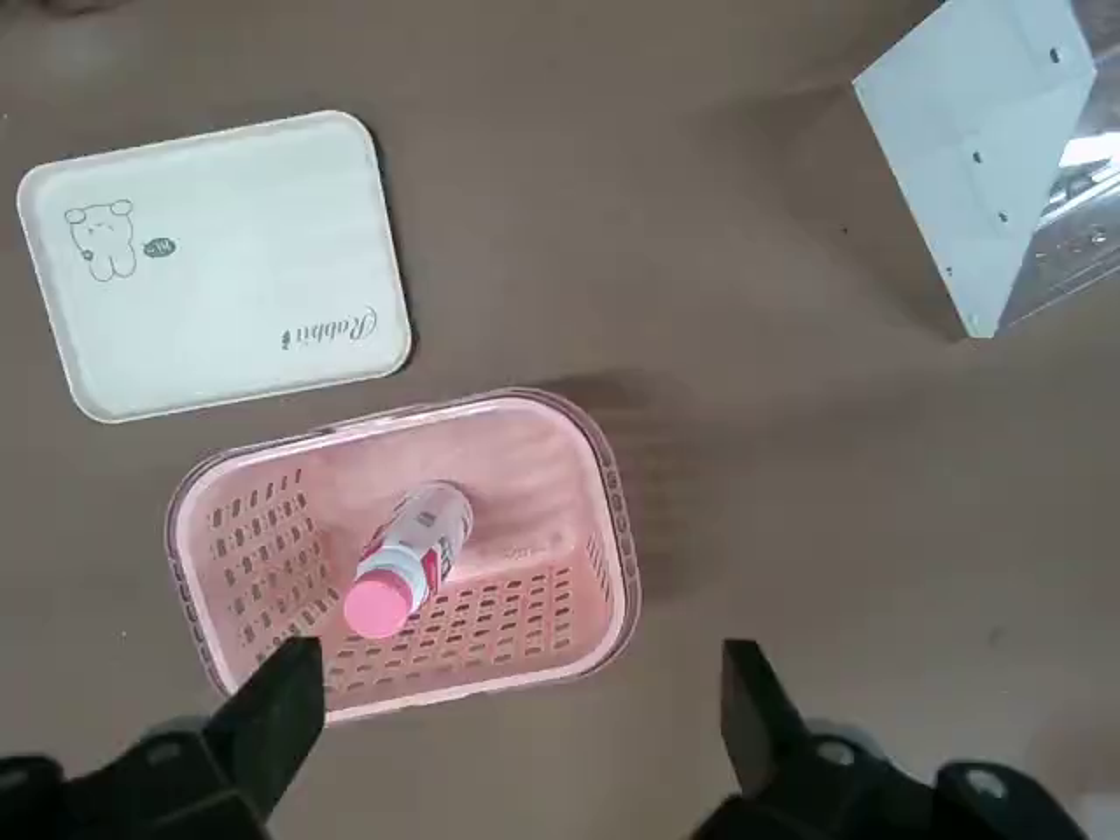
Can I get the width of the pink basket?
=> 20.0 centimetres.
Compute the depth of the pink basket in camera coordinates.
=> 53.5 centimetres.
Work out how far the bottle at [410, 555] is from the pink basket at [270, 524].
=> 15.9 centimetres.
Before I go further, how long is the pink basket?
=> 29.8 centimetres.
